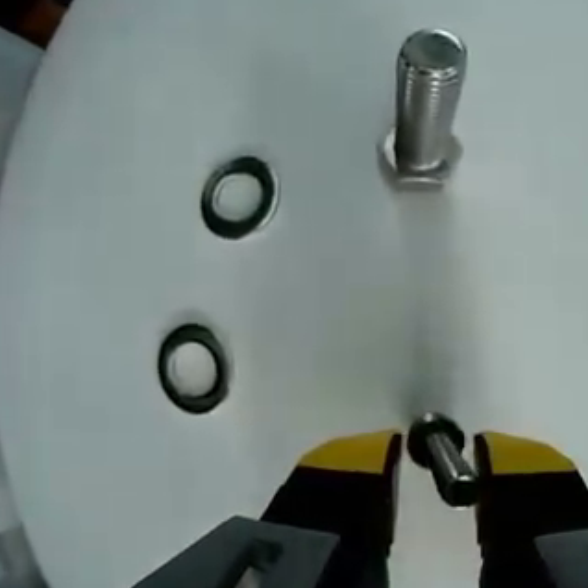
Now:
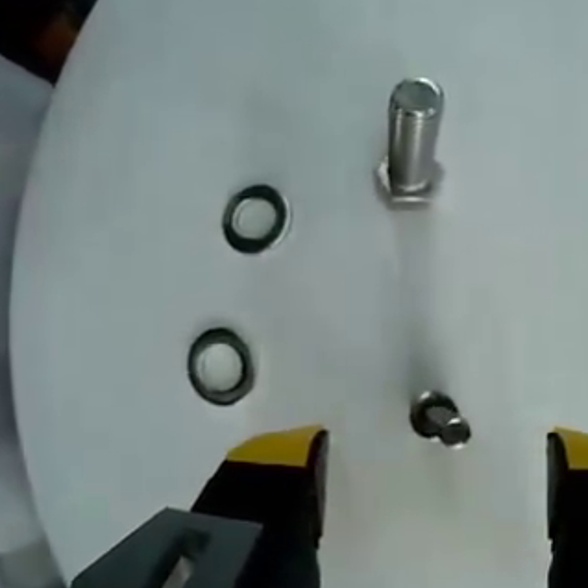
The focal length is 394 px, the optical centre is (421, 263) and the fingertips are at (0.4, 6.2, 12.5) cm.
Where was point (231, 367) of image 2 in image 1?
[205, 369]
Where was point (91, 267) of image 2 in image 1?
[63, 246]
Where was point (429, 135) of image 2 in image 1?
[447, 103]
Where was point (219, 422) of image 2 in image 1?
[192, 432]
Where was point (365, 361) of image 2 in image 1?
[359, 370]
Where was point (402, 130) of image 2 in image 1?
[413, 93]
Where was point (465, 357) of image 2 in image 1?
[476, 370]
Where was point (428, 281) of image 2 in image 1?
[437, 280]
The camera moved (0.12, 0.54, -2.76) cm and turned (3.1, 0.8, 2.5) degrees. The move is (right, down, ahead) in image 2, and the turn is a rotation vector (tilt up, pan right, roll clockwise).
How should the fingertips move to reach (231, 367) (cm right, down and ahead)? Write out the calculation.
In image 1: (205, 369)
Lens distortion: large, but it has little effect on this depth
Corrected for the turn = (205, 369) rotated by (-3.1, -0.8, -2.5) degrees = (199, 403)
Shift in y = 403 - 367 = 36 px
Pixels from centre = 403 - 263 = 140 px
Depth = (focal length · move down - pixels from centre · move ahead) / shift = (394 · 0.54 - 140 · (-2.76)) / 36 = (212.76 - (-386.4)) / 36 = 599.16 / 36 = 16.6 cm
Right of the camera ≈ -9.0 cm
Down from the camera ≈ 4.9 cm
From the fingertips = (right, down, depth) - fingertips = (-9.0, 4.9, 16.6) - (0.4, 6.2, 12.5) = (-9.4, -1.3, 4.1) cm
Would the fingertips close on that exact spot? no
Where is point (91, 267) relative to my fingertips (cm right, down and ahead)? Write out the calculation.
In image 1: (63, 246)
Lens distortion: too large to triangulate
Estimated depth ≈ 16.3 cm
Right of the camera ≈ -18.5 cm
Down from the camera ≈ 0.2 cm
From the fingertips = (right, down, depth) - fingertips = (-18.5, 0.2, 16.3) - (0.4, 6.2, 12.5) = (-18.9, -6.0, 3.8) cm
Would the fingertips close on that exact spot? no
